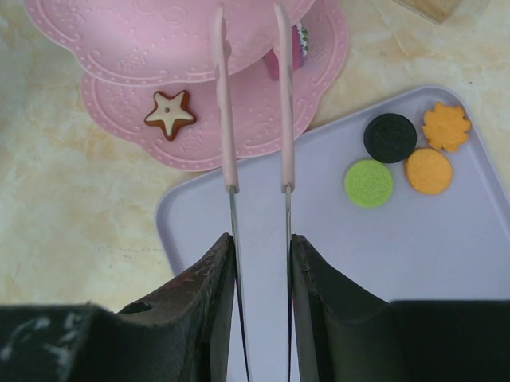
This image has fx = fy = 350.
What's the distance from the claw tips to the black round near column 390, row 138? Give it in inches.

8.2 inches.

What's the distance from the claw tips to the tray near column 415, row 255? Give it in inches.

8.5 inches.

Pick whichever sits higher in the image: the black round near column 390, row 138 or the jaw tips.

The black round near column 390, row 138.

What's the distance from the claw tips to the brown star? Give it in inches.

8.6 inches.

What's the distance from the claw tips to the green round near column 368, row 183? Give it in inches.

7.5 inches.

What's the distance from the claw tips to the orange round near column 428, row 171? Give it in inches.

8.7 inches.

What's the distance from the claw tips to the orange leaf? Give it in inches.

9.4 inches.

